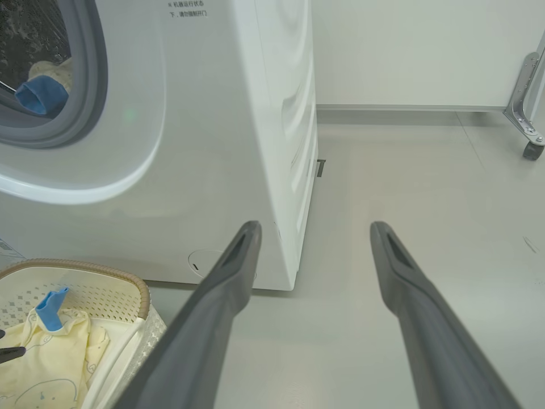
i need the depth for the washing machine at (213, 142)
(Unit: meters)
Approximately 0.248 meters.
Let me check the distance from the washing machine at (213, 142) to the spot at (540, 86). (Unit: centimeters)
Approximately 82.2 centimeters.
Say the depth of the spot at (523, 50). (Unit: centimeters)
Approximately 58.0 centimeters.
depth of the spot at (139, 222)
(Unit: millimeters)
Approximately 341 millimeters.
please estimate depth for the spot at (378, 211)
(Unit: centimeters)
Approximately 52.9 centimeters.
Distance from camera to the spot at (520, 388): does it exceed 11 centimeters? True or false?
True.
